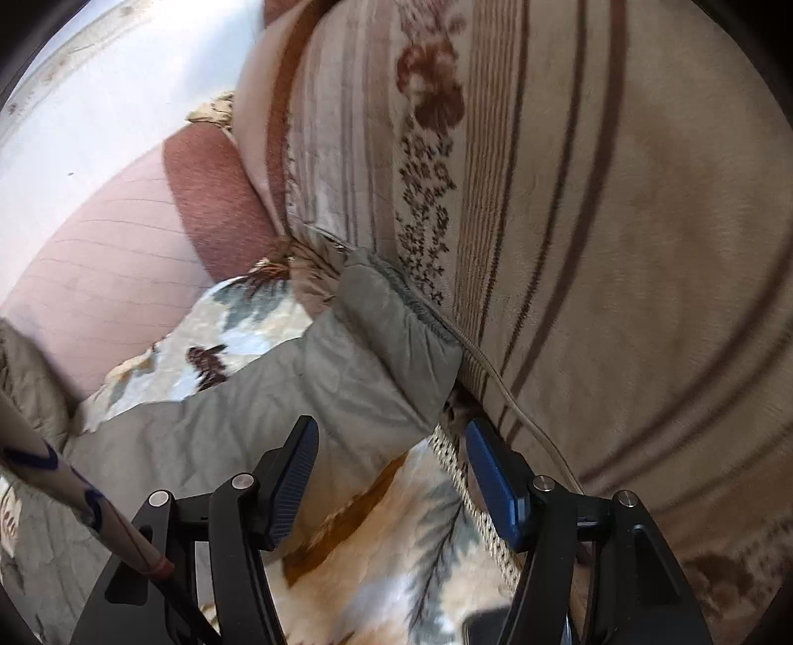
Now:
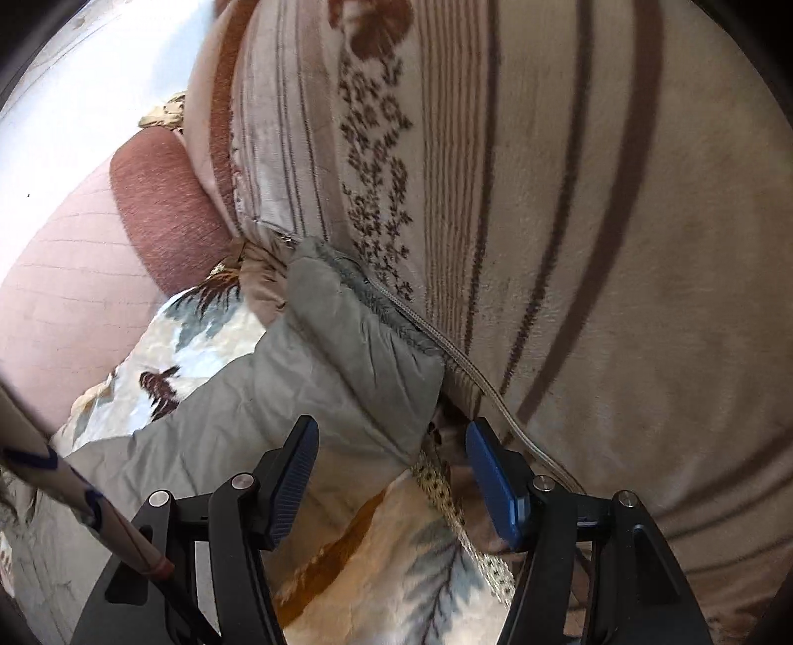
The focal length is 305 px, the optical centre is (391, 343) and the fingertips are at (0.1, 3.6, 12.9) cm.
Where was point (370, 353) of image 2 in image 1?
[410, 341]
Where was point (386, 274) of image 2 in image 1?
[424, 284]
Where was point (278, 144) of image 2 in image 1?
[339, 168]
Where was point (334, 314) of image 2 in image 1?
[383, 311]
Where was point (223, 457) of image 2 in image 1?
[274, 421]
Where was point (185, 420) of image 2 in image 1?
[235, 390]
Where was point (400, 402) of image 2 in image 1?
[428, 380]
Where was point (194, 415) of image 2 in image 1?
[245, 385]
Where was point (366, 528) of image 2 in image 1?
[388, 484]
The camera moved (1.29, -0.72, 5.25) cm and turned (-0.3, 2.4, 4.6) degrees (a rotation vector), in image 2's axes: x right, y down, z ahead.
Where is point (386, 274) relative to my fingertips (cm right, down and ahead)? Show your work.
Match in image 1: (424, 284)
Lens distortion: small
Without the rotation = (424, 284) rotated by (0.3, -2.4, -4.6) degrees = (406, 281)
Shift in x = 406 − 386 = 20 px
Pixels from centre = 406 − 391 = 15 px
Depth = (focal length × move right − pixels from centre × move ahead) / shift = (305 × 1.29 − 15 × 5.25) / 20 = (393.45 − 78.75) / 20 = 314.7 / 20 = 15.7 cm
Right of the camera = (x − centre x) × depth / focal length = (386 − 391) × 15.7 / 305 = -0.3 cm
Down from the camera = (y − centre y) × depth / focal length = (274 − 343) × 15.7 / 305 = -3.6 cm
From the fingertips = (right, down, depth) − fingertips = (-0.3, -3.6, 15.7) − (0.1, 3.6, 12.9) = (-0.4, -7.2, 2.8) cm
Would the fingertips close on that exact spot? no
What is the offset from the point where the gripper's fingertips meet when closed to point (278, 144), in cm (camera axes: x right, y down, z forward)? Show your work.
Match in image 1: (339, 168)
Lens distortion: too large to triangulate
Estimated depth ≈ 16.2 cm
Right of the camera ≈ -7.6 cm
Down from the camera ≈ -13.2 cm
From the fingertips = (right, down, depth) − fingertips = (-7.6, -13.2, 16.2) − (0.1, 3.6, 12.9) = (-7.7, -16.8, 3.3) cm
Would the fingertips close on that exact spot? no
